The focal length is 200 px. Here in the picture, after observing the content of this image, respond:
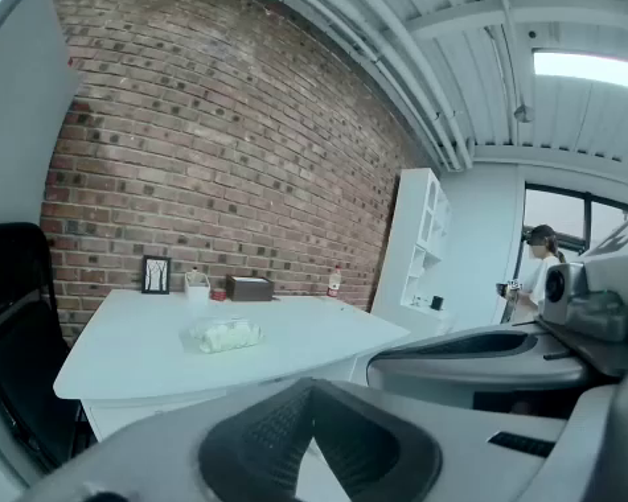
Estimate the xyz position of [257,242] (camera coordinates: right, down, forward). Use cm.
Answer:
(-28.3, -4.7, 97.9)

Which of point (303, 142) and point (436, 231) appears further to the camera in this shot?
point (436, 231)

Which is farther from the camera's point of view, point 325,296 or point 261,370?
point 325,296

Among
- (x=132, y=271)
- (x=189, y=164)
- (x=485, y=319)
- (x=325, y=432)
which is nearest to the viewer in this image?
(x=325, y=432)

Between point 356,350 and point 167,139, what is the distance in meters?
1.069

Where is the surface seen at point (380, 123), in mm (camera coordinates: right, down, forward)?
(538, -1065, 1507)

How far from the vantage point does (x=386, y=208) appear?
169.2 cm

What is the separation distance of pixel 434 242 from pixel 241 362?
202.1cm

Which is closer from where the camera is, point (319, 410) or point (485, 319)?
point (319, 410)

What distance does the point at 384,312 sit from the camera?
1563mm

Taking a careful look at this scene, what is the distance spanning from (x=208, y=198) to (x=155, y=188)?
22.0cm

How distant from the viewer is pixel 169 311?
55.5cm

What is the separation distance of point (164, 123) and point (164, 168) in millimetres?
190

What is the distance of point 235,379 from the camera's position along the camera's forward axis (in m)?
0.339

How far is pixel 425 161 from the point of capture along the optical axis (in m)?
2.167

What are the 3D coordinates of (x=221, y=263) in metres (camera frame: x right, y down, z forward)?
(-0.428, 0.051, 0.873)

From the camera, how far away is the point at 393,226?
5.424 ft

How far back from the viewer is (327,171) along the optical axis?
121.2cm

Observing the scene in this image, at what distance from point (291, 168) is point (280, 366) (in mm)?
954

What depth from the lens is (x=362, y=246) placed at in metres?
1.543

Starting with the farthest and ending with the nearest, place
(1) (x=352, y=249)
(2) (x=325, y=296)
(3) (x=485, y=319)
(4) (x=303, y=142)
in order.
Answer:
1. (3) (x=485, y=319)
2. (1) (x=352, y=249)
3. (2) (x=325, y=296)
4. (4) (x=303, y=142)

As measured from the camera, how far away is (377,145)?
59.60 inches

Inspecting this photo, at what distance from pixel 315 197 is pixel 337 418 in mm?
1175
